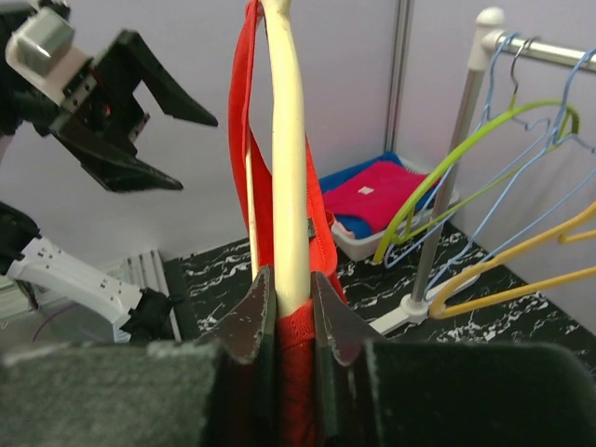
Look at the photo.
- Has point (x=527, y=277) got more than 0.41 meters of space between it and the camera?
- Yes.
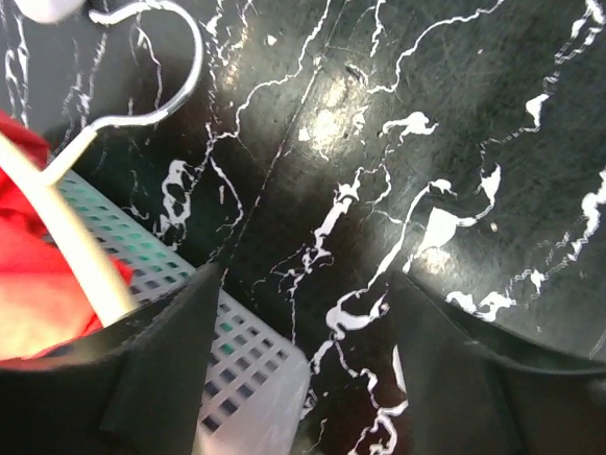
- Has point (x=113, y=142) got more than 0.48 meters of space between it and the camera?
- No.
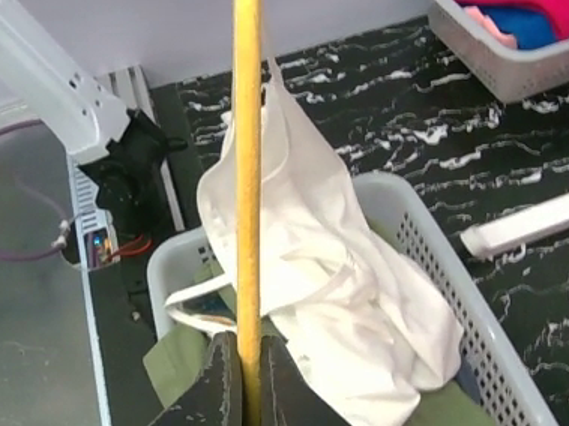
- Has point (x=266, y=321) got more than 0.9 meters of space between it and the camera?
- No.
